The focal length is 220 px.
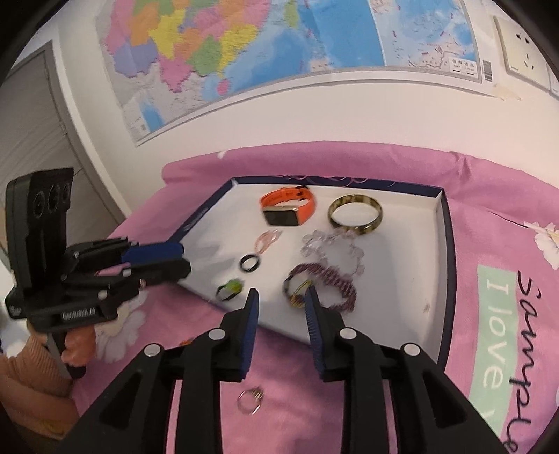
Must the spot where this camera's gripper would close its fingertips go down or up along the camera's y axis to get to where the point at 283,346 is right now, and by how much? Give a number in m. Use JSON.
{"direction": "down", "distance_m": 0.044}

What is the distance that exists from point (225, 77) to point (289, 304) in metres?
0.380

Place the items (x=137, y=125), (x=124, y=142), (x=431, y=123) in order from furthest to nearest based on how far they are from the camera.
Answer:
(x=124, y=142) > (x=137, y=125) > (x=431, y=123)

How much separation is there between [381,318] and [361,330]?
0.018m

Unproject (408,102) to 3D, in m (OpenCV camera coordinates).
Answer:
(0.167, -0.181, 0.198)

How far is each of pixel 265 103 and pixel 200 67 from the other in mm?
166

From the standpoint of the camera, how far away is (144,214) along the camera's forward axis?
0.424 meters

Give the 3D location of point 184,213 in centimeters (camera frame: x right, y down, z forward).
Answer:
(-17.3, -5.1, 35.6)

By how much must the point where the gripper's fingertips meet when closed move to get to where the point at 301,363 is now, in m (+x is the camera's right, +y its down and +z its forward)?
(0.014, 0.052, 0.008)

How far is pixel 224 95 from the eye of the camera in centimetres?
32.1

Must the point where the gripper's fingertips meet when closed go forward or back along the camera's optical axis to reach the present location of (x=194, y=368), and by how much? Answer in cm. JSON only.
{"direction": "back", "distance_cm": 7.3}

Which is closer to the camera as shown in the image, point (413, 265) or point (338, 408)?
point (338, 408)

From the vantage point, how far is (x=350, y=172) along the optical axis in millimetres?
294

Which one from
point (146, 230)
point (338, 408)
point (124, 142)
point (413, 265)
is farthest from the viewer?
point (124, 142)

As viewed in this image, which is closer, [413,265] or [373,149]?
[413,265]

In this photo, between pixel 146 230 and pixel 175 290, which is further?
pixel 146 230

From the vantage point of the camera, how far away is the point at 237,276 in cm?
21.3

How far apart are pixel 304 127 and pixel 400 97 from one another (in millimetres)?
159

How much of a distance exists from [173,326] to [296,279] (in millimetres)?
135

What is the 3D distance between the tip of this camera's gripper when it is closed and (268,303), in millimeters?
56

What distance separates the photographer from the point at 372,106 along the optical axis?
23.0 cm

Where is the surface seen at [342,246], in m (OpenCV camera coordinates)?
(0.059, 0.004, 0.198)

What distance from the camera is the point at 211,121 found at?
1.249 ft

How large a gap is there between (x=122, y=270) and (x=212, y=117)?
0.377 meters

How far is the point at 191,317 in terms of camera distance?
0.191 metres

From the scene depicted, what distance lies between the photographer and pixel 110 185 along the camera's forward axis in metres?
1.043

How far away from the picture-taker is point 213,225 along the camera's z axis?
0.291m
